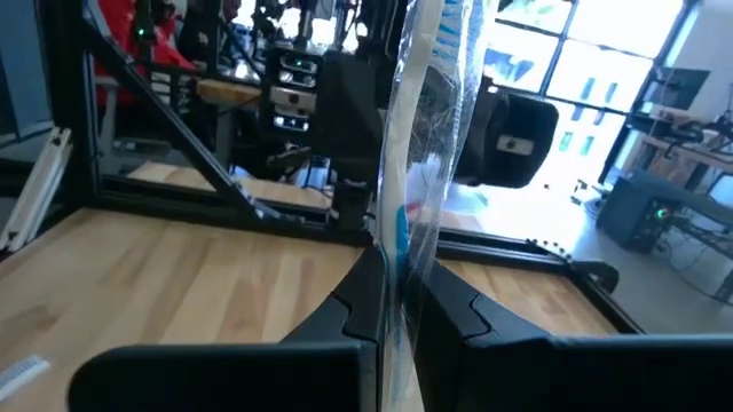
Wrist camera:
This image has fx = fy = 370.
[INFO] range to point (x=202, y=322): 36 centimeters
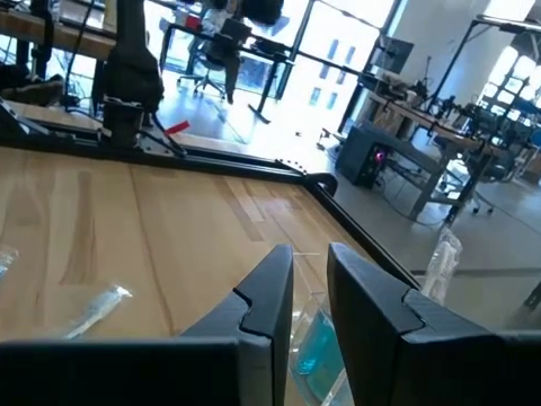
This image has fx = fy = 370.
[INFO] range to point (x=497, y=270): 287 centimeters
